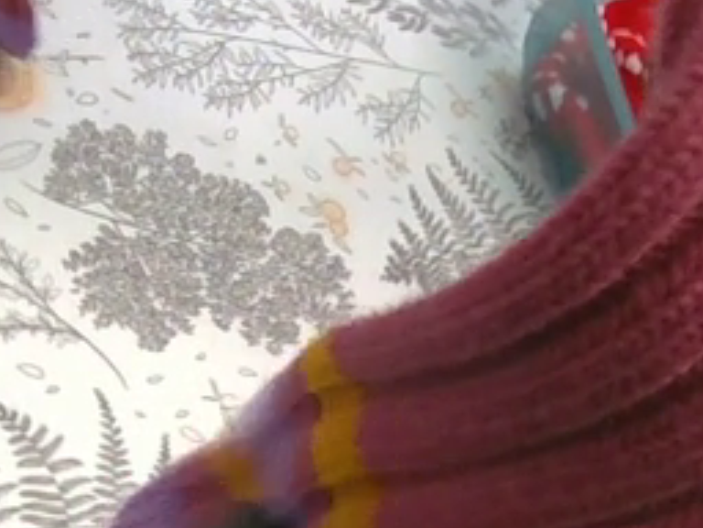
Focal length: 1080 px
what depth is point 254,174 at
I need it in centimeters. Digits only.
45

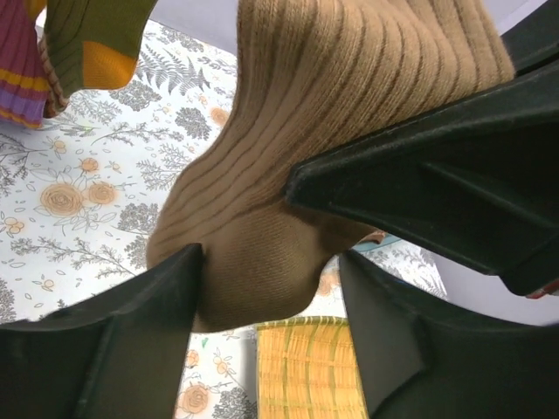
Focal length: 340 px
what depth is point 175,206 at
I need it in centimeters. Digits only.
14

